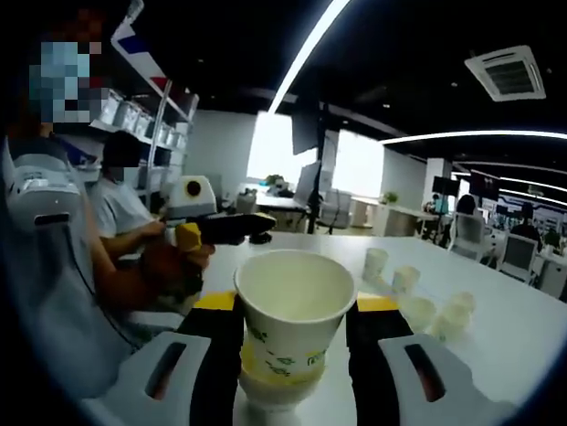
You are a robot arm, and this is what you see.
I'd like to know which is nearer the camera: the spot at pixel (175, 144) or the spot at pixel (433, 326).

The spot at pixel (433, 326).

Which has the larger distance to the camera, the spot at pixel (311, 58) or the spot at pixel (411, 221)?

The spot at pixel (411, 221).

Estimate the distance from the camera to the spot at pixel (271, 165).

About 5.0 m.

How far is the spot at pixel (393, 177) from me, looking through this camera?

About 5.5 m.

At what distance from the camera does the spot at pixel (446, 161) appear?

About 4.4 m.

